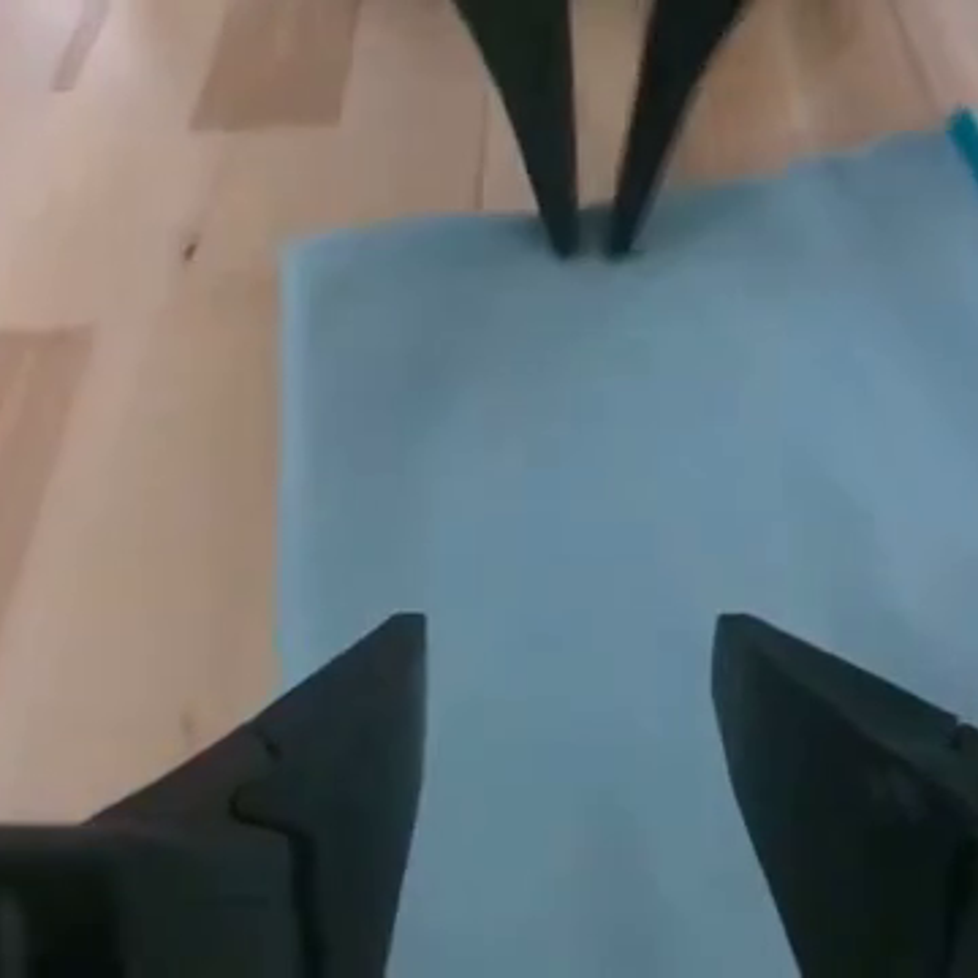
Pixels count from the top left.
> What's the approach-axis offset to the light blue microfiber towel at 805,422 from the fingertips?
8 cm
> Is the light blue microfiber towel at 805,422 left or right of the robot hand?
right
